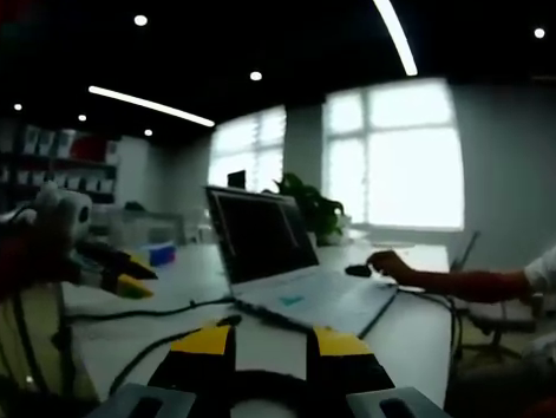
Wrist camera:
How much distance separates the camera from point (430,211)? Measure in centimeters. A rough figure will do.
235 centimeters.
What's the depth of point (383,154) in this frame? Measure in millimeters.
Depth: 2734 millimeters.
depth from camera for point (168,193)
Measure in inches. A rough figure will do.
That's 213 inches.
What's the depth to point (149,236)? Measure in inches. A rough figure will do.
It's 44 inches away.
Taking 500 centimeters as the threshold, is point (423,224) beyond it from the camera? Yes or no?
No.
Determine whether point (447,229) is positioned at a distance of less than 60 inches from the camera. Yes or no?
No.
